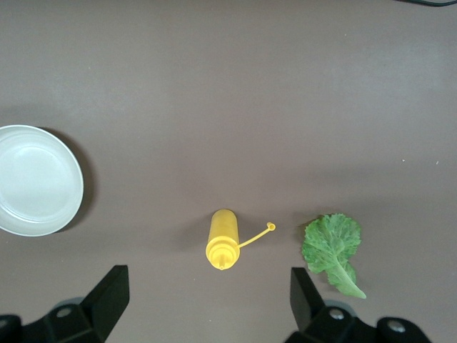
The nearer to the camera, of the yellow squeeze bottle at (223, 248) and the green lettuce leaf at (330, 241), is the yellow squeeze bottle.
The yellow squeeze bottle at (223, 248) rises 15 cm from the tabletop.
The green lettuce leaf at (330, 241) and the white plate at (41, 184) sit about 54 cm from each other.
